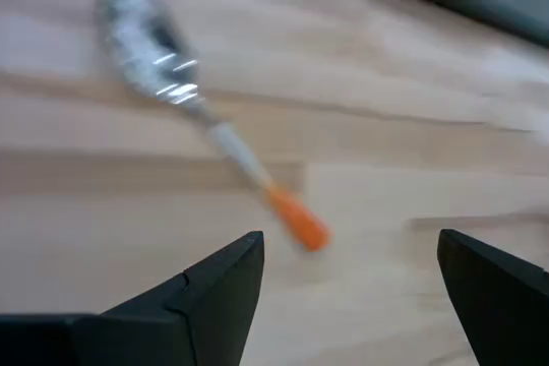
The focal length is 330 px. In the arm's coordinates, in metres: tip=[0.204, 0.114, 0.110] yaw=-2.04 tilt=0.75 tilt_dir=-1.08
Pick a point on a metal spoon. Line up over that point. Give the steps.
Metal spoon: pixel (155, 62)
Going straight down, the gripper lands at: (248, 256)
Error right in the picture ≈ -0.070 m
Error up in the picture ≈ 0.122 m
Picture right, in the arm's axes = (cos(yaw), sin(yaw)) = (cos(-2.04), sin(-2.04)) = (-0.452, -0.892)
Picture up, in the arm's axes = (-sin(yaw), cos(yaw)) = (0.892, -0.452)
Move = error right × picture right + error up × picture up = -0.070 × (-0.452, -0.892) + 0.122 × (0.892, -0.452) = (0.140, 0.007) m
Goal = tip + move = (0.204, 0.114) + (0.140, 0.007) = (0.344, 0.121) m
Distance to move = √(0.140² + 0.007²) = 0.140 m
Lined up before the move (within 0.02 m)? 0.140 ≥ 0.02, so no
